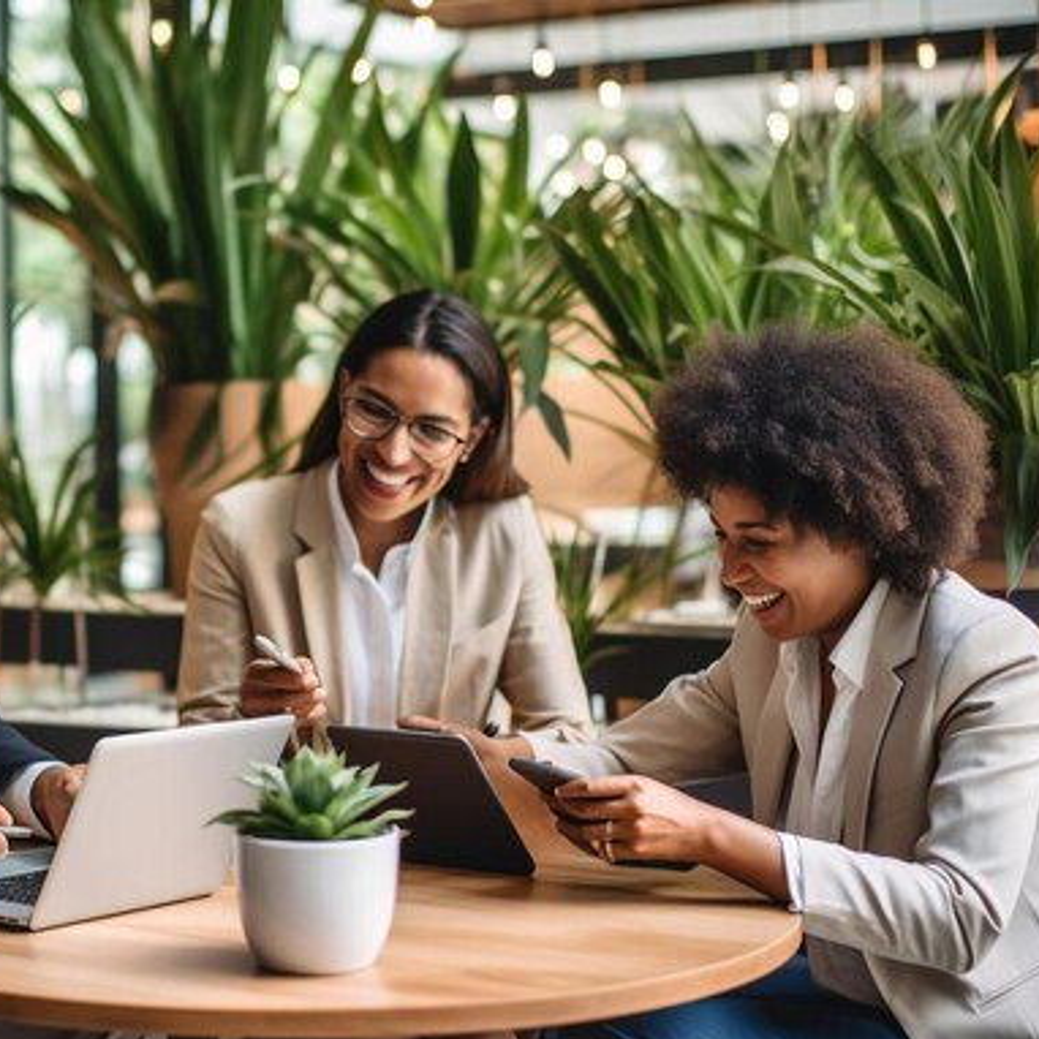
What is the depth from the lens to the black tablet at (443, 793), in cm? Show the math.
Opposite edges: (328, 728), (530, 874)
True size parallel to the image plane ~ 27.3 cm
Size in the image = sqrt((530 - 328)**2 + (874 - 728)**2) = 249 px
Focal length ~ 2200 px
Depth = focal length * true size / size in the image = 2200 * 27.3 / 249 = 241.2 cm
